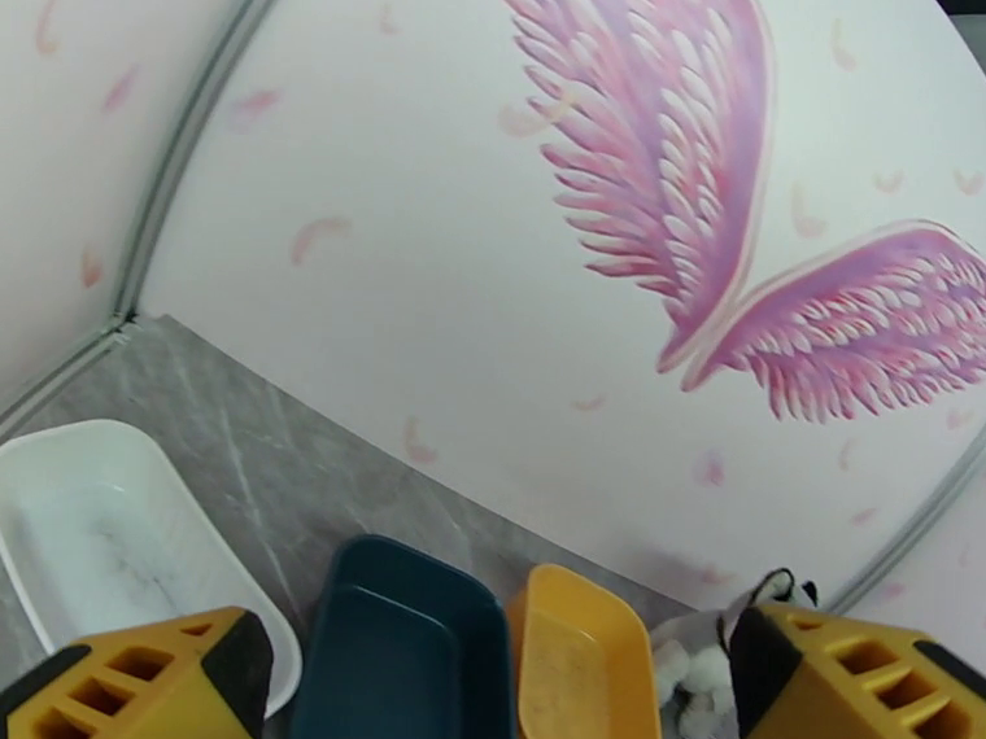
**Question:** Toward which side of the picture must the white tray @ (109, 545) be pushed to come into line with the gripper?
A: left
B: right
**Answer:** B

**Question:** Along the image's horizontal axis, which side of the dark teal tray @ (409, 663) do the jaws fall on?
A: left
B: right
**Answer:** B

**Question:** Moving the white tray @ (109, 545) toward the dark teal tray @ (409, 663): up or down, as seen in the picture?
A: up
B: down
**Answer:** B

